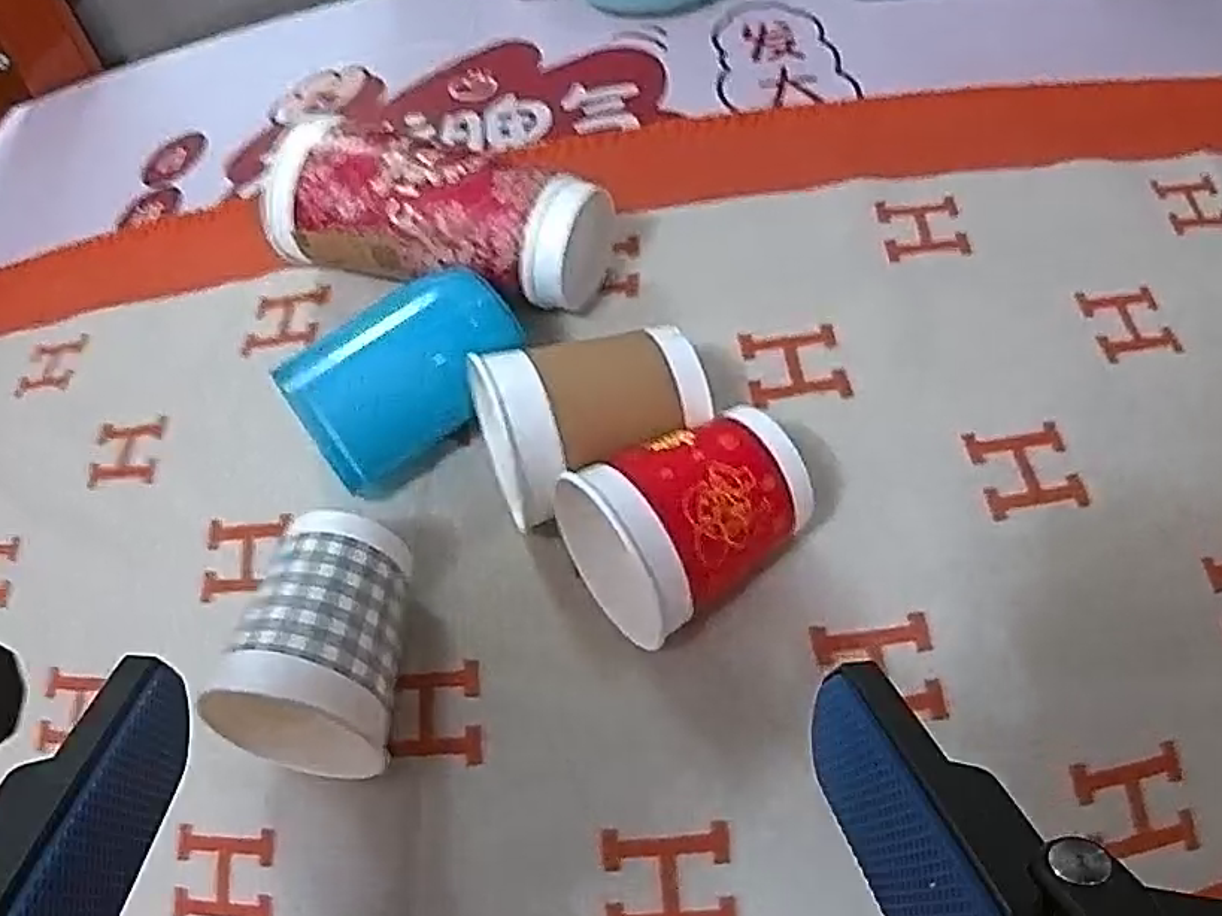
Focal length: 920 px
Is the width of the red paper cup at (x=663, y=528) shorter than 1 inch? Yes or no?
no
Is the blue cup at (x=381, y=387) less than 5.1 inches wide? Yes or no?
yes
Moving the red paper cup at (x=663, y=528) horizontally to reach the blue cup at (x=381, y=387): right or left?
left
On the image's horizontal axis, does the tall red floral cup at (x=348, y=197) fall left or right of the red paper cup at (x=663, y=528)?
left
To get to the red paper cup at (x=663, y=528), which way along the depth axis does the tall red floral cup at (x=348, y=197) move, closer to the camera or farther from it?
closer
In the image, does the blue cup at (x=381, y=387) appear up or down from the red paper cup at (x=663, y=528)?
up
